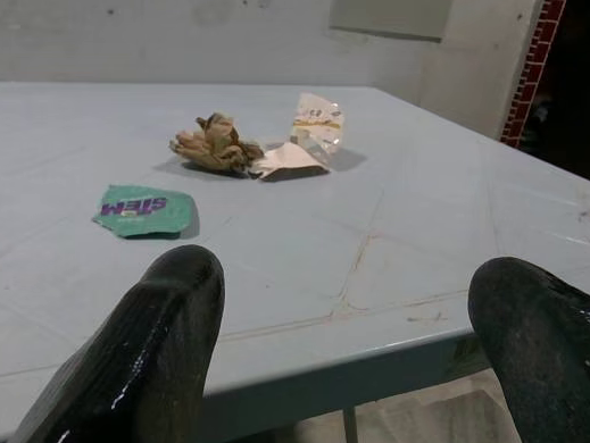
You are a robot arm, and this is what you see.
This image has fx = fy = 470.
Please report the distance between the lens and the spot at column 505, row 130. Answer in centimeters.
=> 121.9 cm
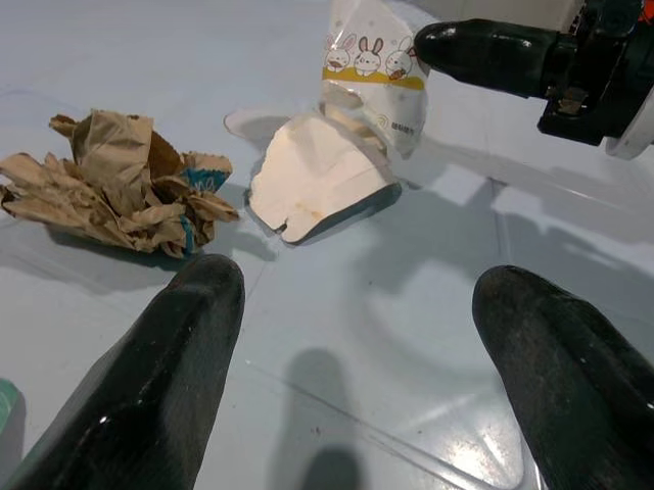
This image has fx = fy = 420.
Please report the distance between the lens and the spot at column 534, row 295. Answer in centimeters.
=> 8.0 cm
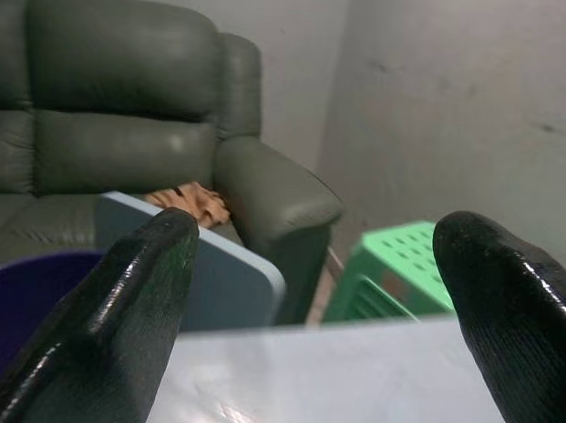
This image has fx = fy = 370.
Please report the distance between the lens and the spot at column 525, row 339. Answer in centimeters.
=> 6.6 cm
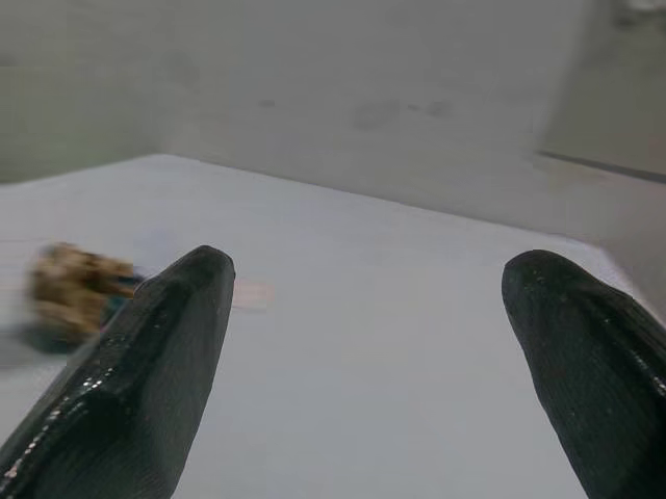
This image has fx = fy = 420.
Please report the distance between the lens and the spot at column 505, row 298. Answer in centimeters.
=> 10.2 cm
